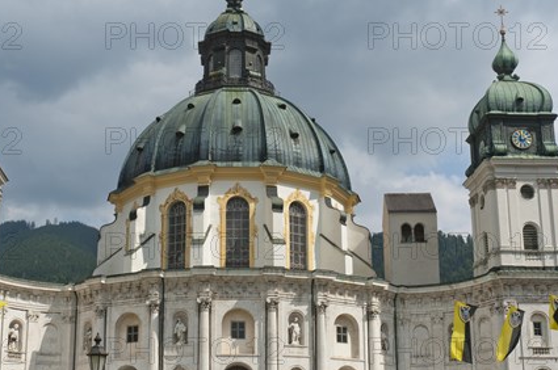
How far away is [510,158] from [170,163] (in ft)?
80.4

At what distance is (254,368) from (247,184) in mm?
13678

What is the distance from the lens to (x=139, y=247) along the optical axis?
66.3 metres

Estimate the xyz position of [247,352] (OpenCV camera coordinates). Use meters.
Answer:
(-2.08, 11.00, 60.76)

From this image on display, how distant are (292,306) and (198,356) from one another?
7.02 metres

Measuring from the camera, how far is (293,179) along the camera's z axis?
222ft

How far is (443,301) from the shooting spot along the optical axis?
67682 millimetres

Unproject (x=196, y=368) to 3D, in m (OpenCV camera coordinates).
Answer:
(-5.35, 11.85, 59.67)

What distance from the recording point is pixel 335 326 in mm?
63545

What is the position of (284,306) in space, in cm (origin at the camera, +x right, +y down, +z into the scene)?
(34, 803, 6123)

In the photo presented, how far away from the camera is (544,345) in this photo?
205ft

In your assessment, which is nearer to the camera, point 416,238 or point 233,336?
point 233,336

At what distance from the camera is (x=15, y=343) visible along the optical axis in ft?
210

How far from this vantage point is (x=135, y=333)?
62942mm

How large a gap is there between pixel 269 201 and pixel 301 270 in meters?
6.48

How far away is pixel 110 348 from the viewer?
62712 millimetres

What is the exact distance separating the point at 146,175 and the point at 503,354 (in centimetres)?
2825

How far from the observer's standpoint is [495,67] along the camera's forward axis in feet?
234

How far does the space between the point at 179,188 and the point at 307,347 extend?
15.1 meters
